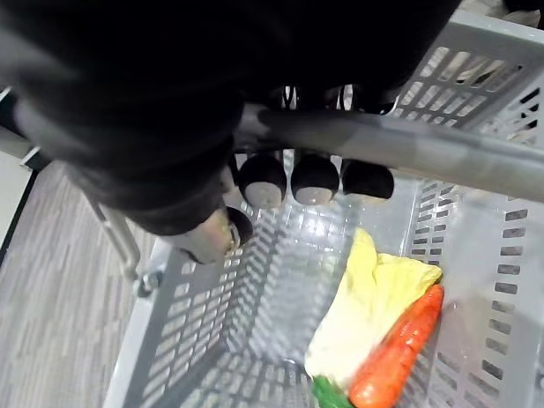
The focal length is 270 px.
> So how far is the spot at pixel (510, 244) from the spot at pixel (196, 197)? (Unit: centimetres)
23.0cm
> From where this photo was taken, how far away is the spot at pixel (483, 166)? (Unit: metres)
0.075m
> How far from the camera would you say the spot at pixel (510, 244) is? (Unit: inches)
7.6in
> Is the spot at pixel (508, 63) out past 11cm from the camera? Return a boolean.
true
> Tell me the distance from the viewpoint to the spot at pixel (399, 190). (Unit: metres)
0.341m
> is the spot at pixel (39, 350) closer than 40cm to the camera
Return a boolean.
false
